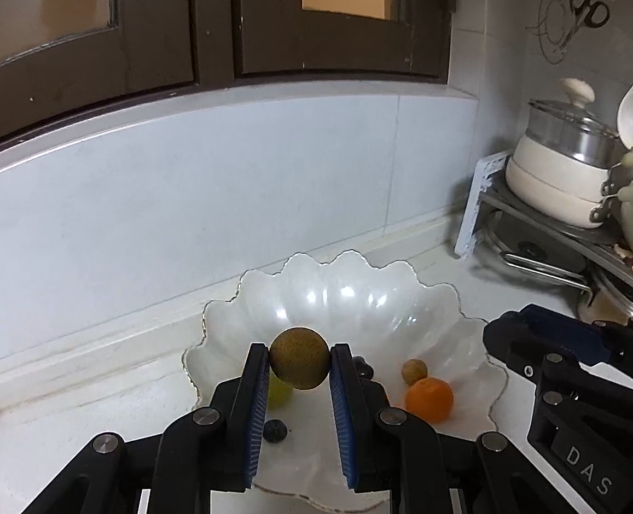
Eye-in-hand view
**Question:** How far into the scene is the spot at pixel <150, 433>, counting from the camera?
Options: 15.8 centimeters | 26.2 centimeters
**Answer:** 26.2 centimeters

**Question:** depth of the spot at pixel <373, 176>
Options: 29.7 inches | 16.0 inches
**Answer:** 16.0 inches

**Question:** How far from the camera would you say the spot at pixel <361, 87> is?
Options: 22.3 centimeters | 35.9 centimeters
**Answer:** 35.9 centimeters

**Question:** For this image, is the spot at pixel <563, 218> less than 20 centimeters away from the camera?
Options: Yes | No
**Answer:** No

